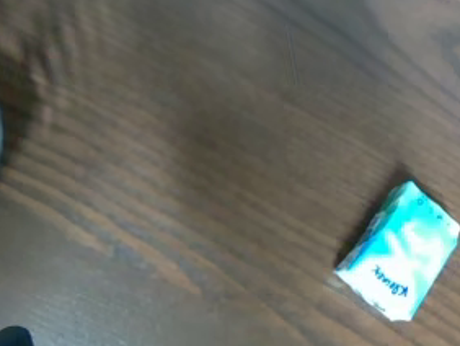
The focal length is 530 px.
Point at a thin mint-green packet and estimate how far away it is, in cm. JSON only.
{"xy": [390, 268], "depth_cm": 32.8}
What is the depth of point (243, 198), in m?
0.346
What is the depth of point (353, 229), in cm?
36.0
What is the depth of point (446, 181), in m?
0.388
